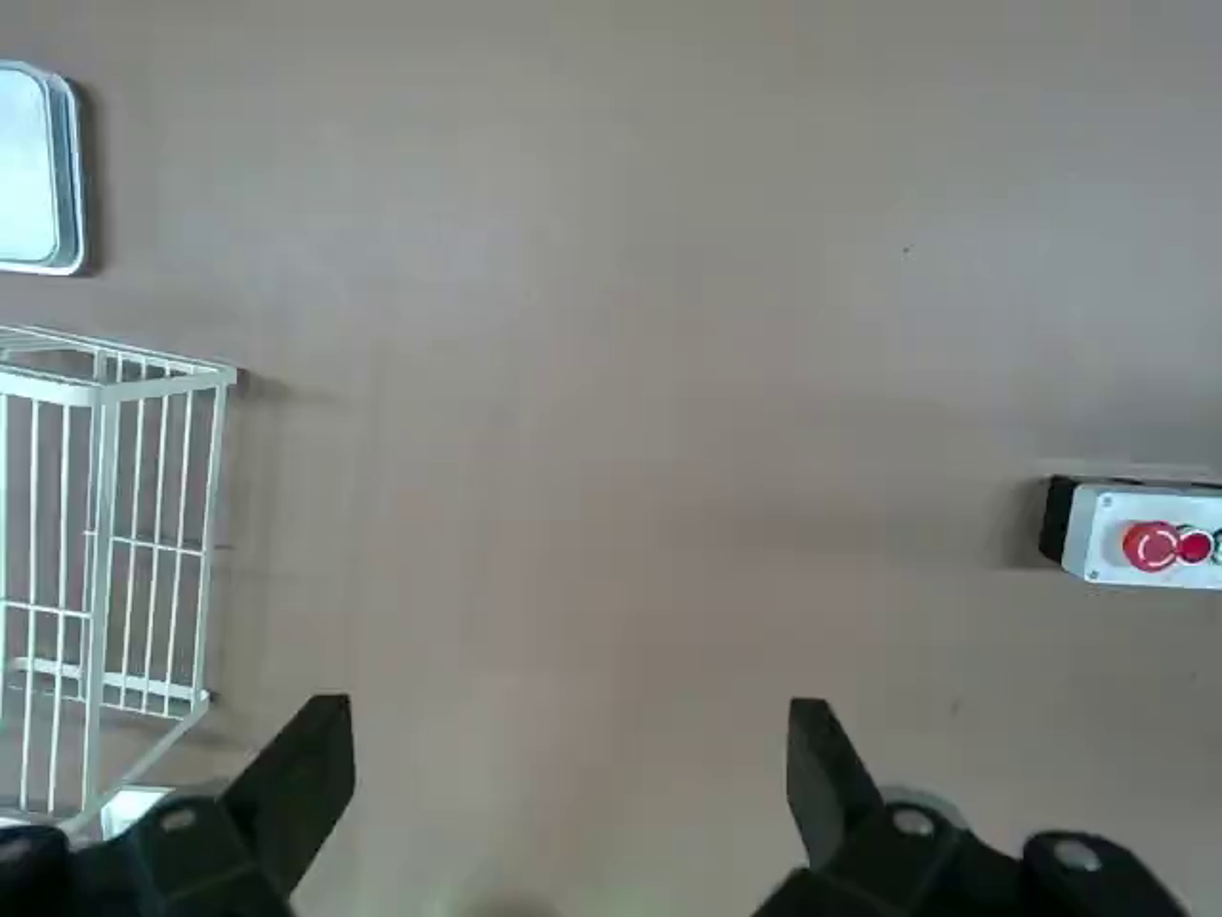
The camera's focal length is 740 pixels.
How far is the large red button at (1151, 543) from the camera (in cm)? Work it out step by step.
Actual size ≈ 3.7 cm
Opposite edges: (1151, 522), (1151, 572)
Size in the image = 572 - 522 = 50 px
Distance = focal length × actual size / size in the image = 740 × 3.7 / 50 = 54.8 cm
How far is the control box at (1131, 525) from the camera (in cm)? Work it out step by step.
Actual size ≈ 7.7 cm
Opposite edges: (1129, 583), (1134, 482)
Size in the image = √((1134 - 1129)² + (583 - 482)²) = 101 px
Distance = focal length × actual size / size in the image = 740 × 7.7 / 101 = 56.4 cm
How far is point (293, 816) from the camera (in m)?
0.115
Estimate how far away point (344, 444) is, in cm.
61.7
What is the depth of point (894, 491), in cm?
61.7
